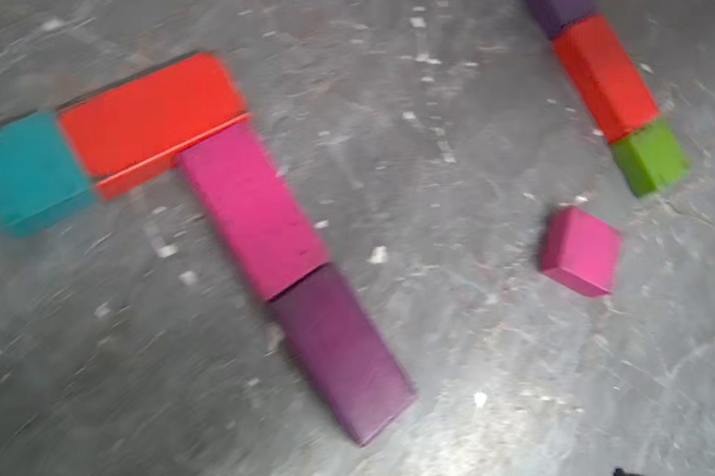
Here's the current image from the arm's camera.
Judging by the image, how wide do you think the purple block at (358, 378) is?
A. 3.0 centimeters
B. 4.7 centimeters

A.

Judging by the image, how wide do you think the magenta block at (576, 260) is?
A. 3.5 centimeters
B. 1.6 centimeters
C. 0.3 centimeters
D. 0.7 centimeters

A.

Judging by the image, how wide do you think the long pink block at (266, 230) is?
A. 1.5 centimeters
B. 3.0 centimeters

B.

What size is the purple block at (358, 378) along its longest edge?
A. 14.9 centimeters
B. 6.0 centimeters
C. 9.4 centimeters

B.

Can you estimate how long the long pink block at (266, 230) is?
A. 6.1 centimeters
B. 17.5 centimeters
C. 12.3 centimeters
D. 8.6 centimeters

A.

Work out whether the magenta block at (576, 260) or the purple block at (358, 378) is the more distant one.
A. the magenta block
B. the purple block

A.

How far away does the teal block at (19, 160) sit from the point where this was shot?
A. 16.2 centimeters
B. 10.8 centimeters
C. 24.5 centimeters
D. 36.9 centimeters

A.

